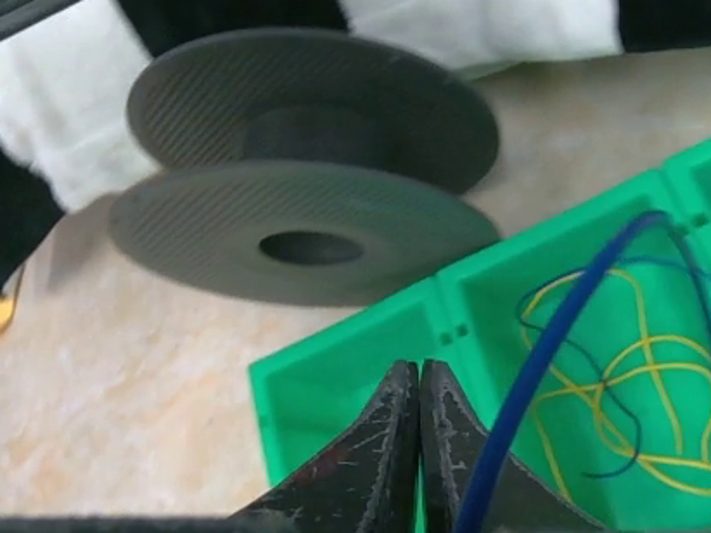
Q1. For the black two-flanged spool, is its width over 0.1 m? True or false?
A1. True.

